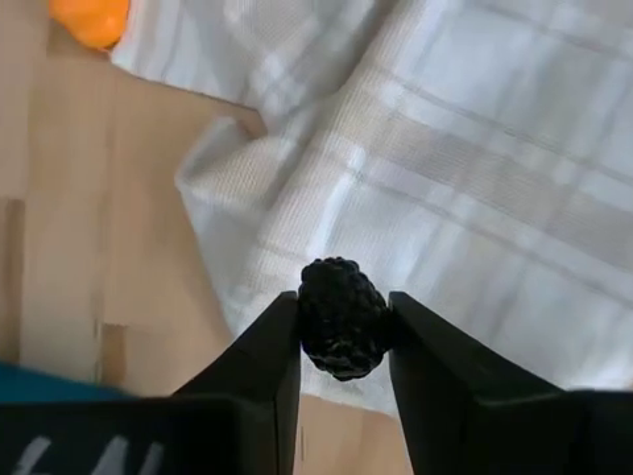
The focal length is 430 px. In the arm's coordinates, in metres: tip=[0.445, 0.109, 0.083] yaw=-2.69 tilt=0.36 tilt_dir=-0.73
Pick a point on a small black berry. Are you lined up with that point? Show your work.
Small black berry: pixel (342, 314)
Going straight down, the gripper lands at: (349, 309)
Offset right in the picture: about -0.001 m
Offset up in the picture: about 0.002 m
Picture right, in the arm's axes = (cos(yaw), sin(yaw)) = (cos(-2.69), sin(-2.69)) = (-0.900, -0.436)
Picture up, in the arm's axes = (-sin(yaw), cos(yaw)) = (0.436, -0.900)
Move = offset right * picture right + offset up * picture up = -0.001 * (-0.900, -0.436) + 0.002 * (0.436, -0.900) = (0.002, -0.001) m
New position = tip + move = (0.445, 0.109) + (0.002, -0.001) = (0.447, 0.108) m
Distance to move = sqrt(0.002^2 + (-0.001)^2) = 0.002 m
Lined up (within 0.02 m)? 0.002 < 0.02, so yes
